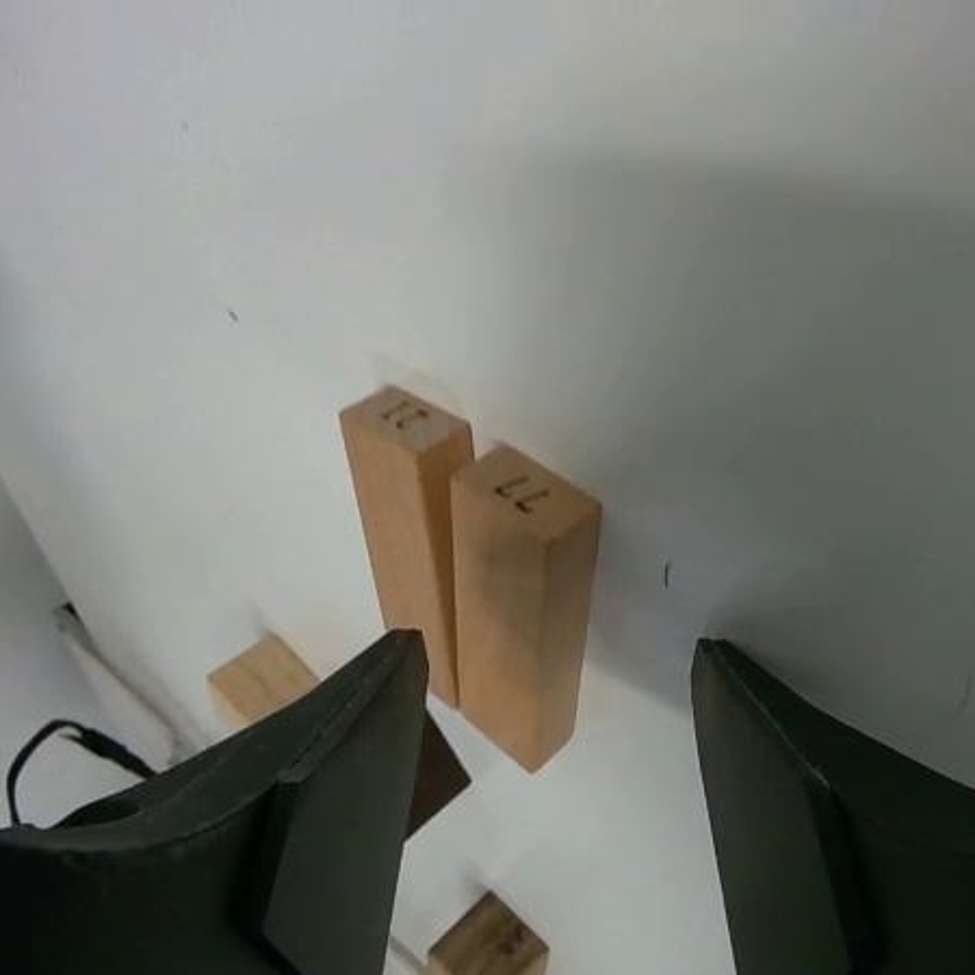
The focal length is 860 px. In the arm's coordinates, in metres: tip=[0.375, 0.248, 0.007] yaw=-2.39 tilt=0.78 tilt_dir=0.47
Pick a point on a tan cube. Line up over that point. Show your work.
Tan cube: at (488, 965)
Going straight down, the gripper lands at: (622, 601)
Error right in the image ≈ -0.038 m
Error up in the image ≈ -0.178 m
Image right, in the arm's axes = (cos(yaw), sin(yaw)) = (cos(-2.39), sin(-2.39)) = (-0.731, -0.683)
Image up, in the arm's axes = (-sin(yaw), cos(yaw)) = (0.683, -0.731)
Move = error right · image right + error up · image up = -0.038 · (-0.731, -0.683) + (-0.178) · (0.683, -0.731) = (-0.094, 0.156) m
Goal = tip + move = (0.375, 0.248) + (-0.094, 0.156) = (0.281, 0.404) m
Distance to move = √((-0.094)² + 0.156²) = 0.182 m
Lined up already (within 0.02 m)? 0.182 ≥ 0.02, so no
